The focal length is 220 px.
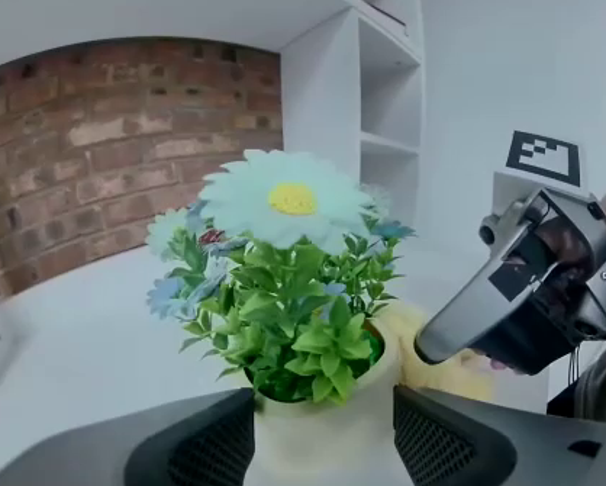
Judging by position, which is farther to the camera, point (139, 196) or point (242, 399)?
point (139, 196)

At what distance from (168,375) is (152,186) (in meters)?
0.409

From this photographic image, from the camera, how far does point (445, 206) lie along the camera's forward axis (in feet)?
1.718

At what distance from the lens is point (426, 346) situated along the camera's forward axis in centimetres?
11.4

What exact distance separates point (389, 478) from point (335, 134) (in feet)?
1.623

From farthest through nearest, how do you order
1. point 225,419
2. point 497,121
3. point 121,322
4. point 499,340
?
point 497,121
point 121,322
point 499,340
point 225,419

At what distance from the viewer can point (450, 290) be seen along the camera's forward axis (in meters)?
0.327

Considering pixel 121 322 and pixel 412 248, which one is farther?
pixel 412 248

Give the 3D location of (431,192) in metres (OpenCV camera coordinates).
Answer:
(0.344, -0.149, 0.544)

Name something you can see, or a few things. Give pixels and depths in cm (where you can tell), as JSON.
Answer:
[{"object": "cream flower pot", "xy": [319, 478], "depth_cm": 9.9}, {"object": "brick wall", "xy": [108, 132]}]

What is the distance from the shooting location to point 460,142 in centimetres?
46.3

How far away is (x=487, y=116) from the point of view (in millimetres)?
399

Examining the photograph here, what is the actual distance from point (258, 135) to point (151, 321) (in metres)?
0.511

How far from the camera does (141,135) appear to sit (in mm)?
413

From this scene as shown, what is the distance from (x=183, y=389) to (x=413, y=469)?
0.808 feet

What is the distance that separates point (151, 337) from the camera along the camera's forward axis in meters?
0.280

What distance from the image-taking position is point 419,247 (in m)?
0.542

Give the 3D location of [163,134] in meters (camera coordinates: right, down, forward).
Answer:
(-0.312, -0.251, 0.441)
